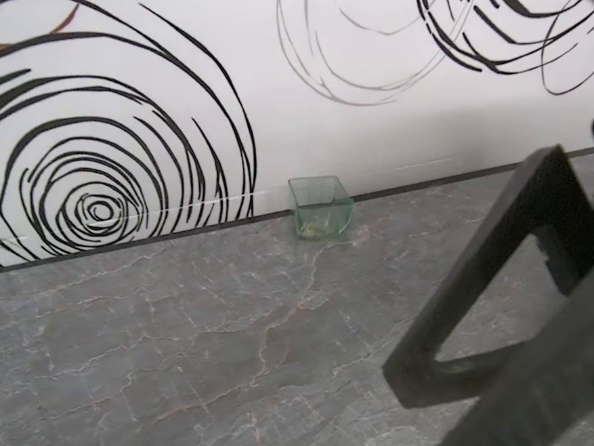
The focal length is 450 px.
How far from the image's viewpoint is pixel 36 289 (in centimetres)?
36.5

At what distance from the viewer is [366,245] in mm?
427

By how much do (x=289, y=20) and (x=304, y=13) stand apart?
14 millimetres

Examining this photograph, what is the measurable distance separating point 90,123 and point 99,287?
0.409ft

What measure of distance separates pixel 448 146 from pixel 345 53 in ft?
0.592

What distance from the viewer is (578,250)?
128mm

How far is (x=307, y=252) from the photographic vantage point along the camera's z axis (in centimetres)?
41.6

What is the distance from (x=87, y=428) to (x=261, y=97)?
295 millimetres

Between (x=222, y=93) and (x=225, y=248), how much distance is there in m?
0.127

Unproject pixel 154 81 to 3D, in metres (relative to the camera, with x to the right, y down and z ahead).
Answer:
(-0.115, -0.104, 0.395)

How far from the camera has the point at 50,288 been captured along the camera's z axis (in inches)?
14.46

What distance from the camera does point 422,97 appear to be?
506mm

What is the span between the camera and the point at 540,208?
0.128 meters

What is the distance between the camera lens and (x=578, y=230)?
128mm

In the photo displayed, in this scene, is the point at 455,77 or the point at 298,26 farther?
the point at 455,77

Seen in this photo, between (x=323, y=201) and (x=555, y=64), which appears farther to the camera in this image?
(x=555, y=64)

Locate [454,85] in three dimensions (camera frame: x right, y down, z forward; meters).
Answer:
(0.172, -0.136, 0.514)

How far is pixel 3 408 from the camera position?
0.281 m

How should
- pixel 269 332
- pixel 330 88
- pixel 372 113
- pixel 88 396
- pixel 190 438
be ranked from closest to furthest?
pixel 190 438 < pixel 88 396 < pixel 269 332 < pixel 330 88 < pixel 372 113

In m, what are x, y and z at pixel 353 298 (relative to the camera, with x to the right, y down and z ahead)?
(0.047, 0.061, 0.372)

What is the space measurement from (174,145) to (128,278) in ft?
0.397

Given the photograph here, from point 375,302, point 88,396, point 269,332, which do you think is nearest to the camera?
point 88,396

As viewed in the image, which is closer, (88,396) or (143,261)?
(88,396)
